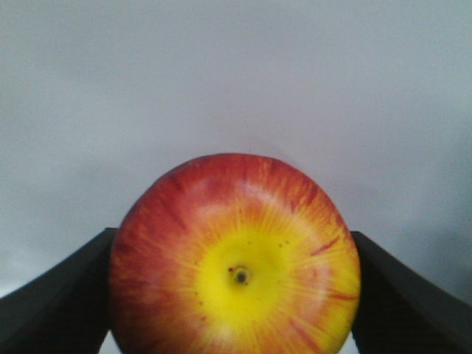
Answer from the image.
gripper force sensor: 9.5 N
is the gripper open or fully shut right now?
It's open, with the dark fingers apart on either side of the fruit.
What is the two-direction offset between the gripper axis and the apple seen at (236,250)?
0.0 inches right and 0.7 inches up
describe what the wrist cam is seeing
A round red and yellow fruit that looks like an apple sits at the bottom of the frame against a plain pale grey surface, with dark gripper parts on either side of it.
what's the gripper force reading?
The gripper force reads 9.5 N.
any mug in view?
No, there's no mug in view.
